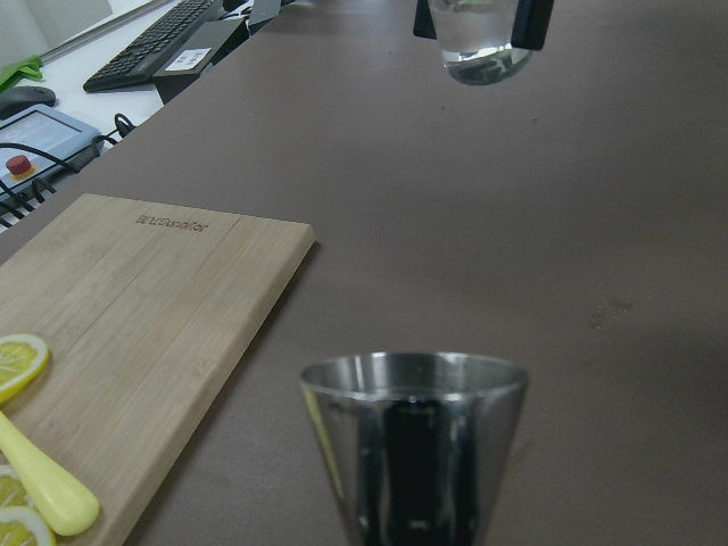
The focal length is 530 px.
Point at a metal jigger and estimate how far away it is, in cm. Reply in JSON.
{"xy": [415, 429], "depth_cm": 9.0}
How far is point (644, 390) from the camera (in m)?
0.29
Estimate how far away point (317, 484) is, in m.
0.28
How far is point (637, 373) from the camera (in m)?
0.30
